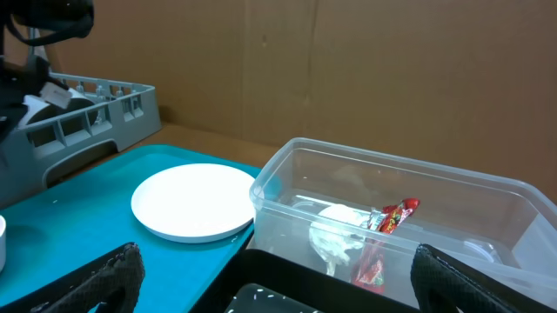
The sideways correction needed to align the end effector with the teal plastic tray @ 74,222 is 270 millimetres to the left.
Looking down the gripper's axis, the fingertips are behind the teal plastic tray @ 74,222 by 228 millimetres.
